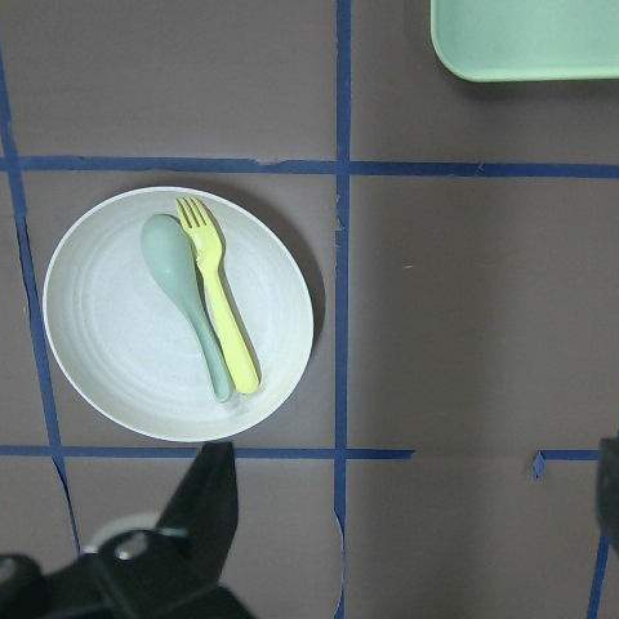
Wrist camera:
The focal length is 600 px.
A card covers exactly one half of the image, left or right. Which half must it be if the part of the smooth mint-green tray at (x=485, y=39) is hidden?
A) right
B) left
A)
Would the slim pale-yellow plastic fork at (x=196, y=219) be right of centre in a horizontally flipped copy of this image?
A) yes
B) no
A)
